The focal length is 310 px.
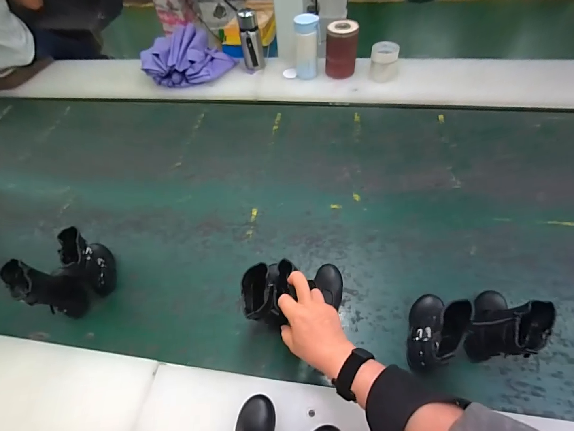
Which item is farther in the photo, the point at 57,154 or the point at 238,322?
the point at 57,154

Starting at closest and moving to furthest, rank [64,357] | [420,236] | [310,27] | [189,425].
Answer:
[189,425]
[64,357]
[420,236]
[310,27]

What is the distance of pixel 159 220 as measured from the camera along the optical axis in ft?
2.702

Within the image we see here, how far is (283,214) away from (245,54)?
67.0cm

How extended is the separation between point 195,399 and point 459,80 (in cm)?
118.1

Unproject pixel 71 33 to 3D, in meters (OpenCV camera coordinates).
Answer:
(-1.067, -0.905, 1.553)

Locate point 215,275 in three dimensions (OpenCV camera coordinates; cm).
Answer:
(-16.5, 13.8, 71.7)

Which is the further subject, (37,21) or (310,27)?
(37,21)

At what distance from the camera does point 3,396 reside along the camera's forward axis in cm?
58.3

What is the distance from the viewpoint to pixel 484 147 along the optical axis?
3.058 feet

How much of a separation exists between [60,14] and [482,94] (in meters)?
1.874

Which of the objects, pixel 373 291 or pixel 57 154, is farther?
pixel 57 154

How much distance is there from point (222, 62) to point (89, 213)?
71.9cm

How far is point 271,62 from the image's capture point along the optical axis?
1.202 meters

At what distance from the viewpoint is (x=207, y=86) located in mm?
1141

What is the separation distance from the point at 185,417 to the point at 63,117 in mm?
1140

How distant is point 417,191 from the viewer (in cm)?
82.2

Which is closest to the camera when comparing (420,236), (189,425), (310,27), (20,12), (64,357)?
(189,425)

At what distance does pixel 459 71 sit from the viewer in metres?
1.049

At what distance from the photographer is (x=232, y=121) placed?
1.084 m

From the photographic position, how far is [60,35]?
5.035ft

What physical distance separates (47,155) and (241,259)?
0.772 meters

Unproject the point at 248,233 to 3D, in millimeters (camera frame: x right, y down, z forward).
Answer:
(-96, 44, 781)
